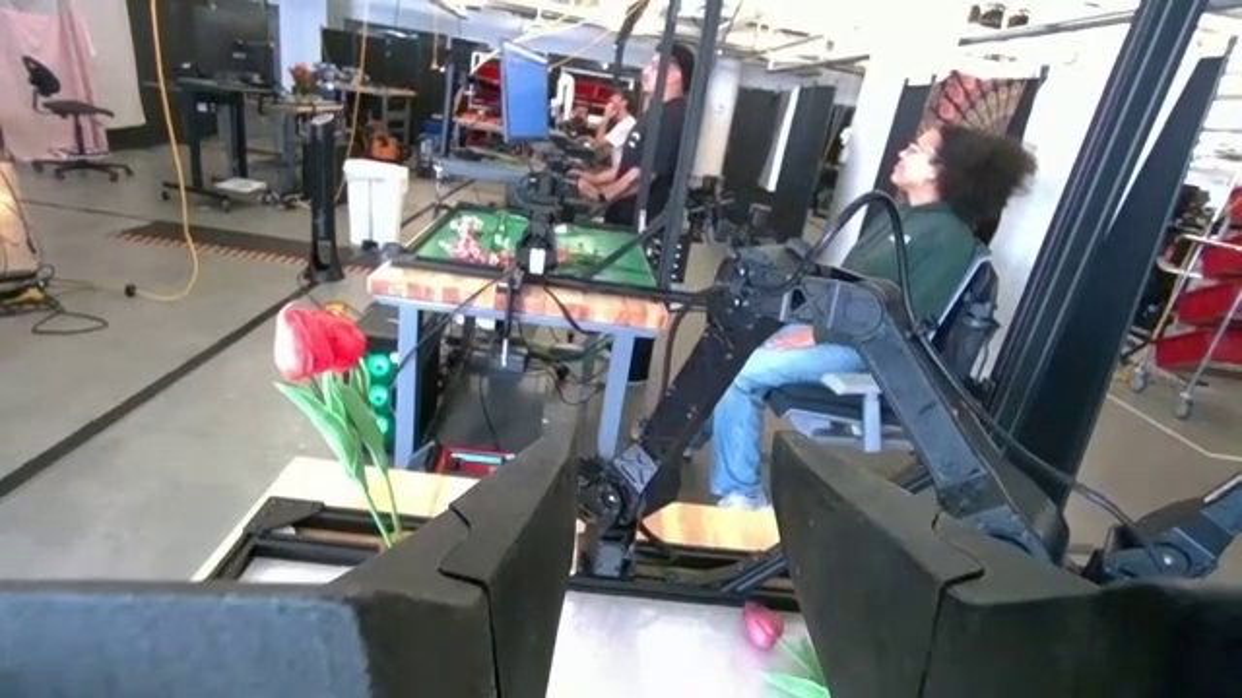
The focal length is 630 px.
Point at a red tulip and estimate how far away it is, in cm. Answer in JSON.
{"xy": [321, 342], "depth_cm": 41.4}
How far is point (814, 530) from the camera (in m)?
0.087
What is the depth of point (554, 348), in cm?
276.8
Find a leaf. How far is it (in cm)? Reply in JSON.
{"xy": [334, 429], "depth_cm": 43.8}
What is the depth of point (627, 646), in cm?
60.8
